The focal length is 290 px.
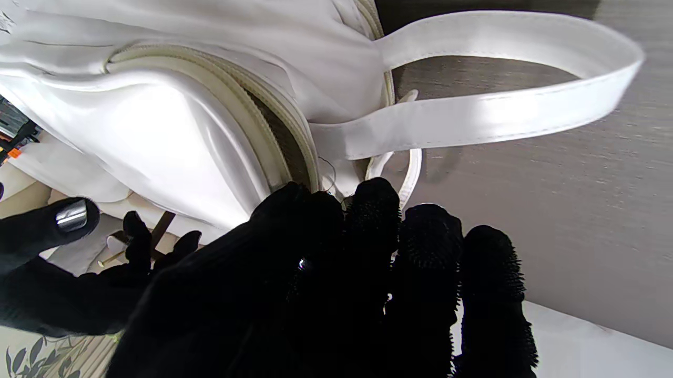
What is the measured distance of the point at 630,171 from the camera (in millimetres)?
154

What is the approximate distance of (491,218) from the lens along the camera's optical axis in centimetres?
26.3

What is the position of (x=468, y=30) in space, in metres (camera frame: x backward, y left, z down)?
(-0.125, -0.061, -0.075)

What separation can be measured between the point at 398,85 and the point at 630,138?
0.118 metres

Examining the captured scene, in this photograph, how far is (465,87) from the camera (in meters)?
0.152

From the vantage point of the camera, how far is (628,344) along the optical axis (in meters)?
0.382

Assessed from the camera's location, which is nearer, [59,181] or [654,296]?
[654,296]

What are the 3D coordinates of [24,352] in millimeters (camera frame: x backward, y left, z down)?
(-611, 666, 332)

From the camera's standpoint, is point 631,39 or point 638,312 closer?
point 631,39

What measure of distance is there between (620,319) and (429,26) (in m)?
0.447

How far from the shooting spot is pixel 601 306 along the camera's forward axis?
1.112 feet

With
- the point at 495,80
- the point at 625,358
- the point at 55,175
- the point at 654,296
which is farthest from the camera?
the point at 55,175

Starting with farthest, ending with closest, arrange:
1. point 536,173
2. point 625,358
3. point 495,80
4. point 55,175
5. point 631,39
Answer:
point 55,175, point 625,358, point 536,173, point 495,80, point 631,39

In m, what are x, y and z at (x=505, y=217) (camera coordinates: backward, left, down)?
(-0.250, -0.154, 0.015)

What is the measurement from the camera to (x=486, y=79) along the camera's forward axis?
142mm

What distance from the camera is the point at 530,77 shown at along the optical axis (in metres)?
0.133

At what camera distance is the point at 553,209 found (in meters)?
0.213

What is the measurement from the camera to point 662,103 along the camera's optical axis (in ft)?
0.386

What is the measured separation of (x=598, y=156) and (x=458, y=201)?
0.371 ft

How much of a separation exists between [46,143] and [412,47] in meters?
1.077

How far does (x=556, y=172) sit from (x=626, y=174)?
32 millimetres

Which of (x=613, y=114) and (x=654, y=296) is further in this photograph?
(x=654, y=296)

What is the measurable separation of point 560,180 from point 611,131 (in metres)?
0.050
